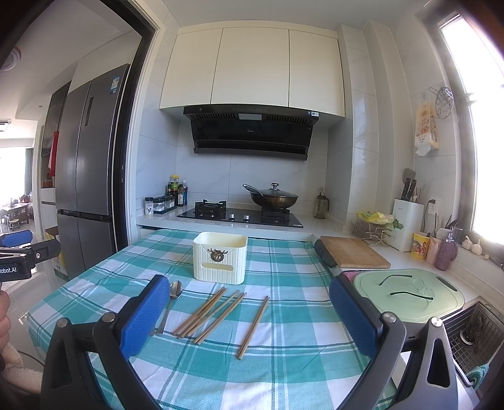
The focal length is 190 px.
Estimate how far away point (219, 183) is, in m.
1.534
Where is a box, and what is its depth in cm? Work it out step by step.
Position in the image: (219, 255)
Opposite edges: (193, 255), (245, 260)
Span in pixels = sqrt((245 - 193)^2 + (260 - 255)^2) = 52 px
Real span ≈ 15.7 cm
Distance from the camera = focal length * real span / span in pixels = 190 * 15.7 / 52 = 57.4 cm
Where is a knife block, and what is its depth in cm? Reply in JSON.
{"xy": [406, 212], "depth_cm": 69.0}
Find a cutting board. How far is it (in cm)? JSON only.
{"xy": [350, 252], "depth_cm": 65.0}
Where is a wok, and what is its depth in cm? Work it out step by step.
Position in the image: (272, 198)
Opposite edges: (251, 197), (296, 195)
Span in pixels = sqrt((296 - 251)^2 + (197 - 195)^2) = 45 px
Real span ≈ 28.2 cm
Distance from the camera = focal length * real span / span in pixels = 190 * 28.2 / 45 = 119.1 cm
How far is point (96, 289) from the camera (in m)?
0.400
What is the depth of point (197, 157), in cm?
150.2
